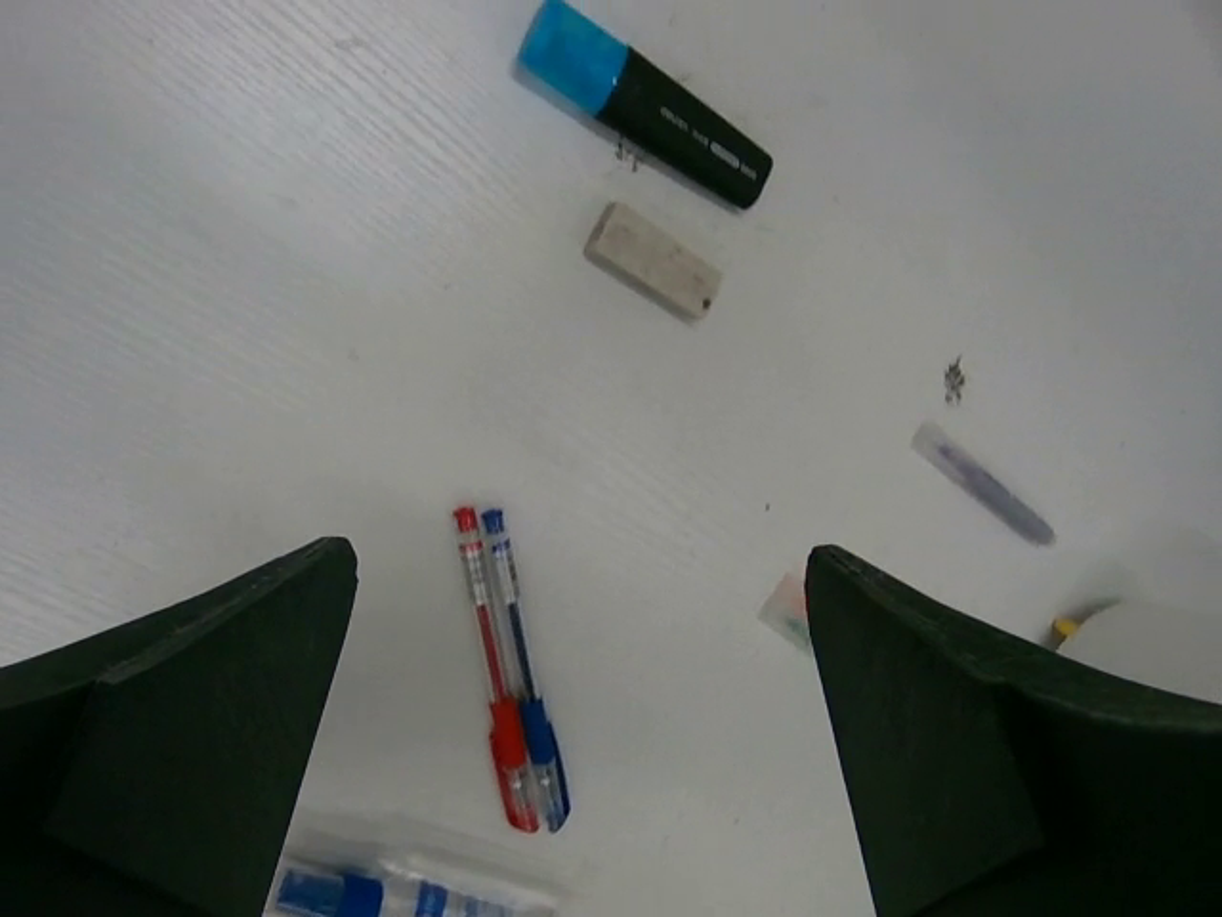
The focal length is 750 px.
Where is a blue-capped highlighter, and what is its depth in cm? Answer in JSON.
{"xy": [583, 62], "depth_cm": 25.2}
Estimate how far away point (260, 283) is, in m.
0.244
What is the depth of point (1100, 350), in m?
0.401
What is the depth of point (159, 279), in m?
0.234
